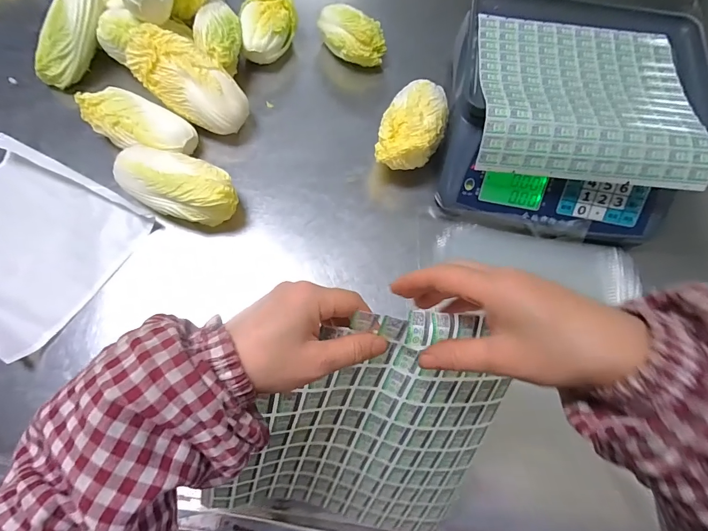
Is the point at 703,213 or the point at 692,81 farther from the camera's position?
the point at 703,213

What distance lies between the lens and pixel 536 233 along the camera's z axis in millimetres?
577

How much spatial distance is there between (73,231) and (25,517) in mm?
484

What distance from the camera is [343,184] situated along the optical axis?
61.1 centimetres

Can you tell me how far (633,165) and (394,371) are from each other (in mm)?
439

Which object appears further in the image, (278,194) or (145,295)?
(278,194)

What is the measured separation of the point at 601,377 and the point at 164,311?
51.6 centimetres

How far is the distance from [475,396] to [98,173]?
24.19 inches

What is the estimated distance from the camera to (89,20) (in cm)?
60.6

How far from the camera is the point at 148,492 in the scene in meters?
0.18

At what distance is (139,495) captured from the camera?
17.5cm

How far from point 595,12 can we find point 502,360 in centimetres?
66.2

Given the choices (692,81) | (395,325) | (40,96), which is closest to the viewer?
(395,325)

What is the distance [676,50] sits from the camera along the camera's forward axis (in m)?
0.58

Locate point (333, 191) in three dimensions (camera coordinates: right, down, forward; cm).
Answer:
(-3.5, -11.9, 60.5)

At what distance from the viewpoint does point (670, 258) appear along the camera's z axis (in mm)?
795

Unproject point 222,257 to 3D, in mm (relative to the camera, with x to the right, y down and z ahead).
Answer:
(-201, -11, 558)

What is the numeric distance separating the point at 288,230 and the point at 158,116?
26.2 centimetres

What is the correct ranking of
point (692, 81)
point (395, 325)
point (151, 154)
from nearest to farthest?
point (395, 325)
point (151, 154)
point (692, 81)

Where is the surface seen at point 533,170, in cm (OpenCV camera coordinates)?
(24.0, -12.7, 51.6)

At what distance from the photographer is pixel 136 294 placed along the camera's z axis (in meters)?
0.52

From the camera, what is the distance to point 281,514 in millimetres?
425

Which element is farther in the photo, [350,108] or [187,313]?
[350,108]
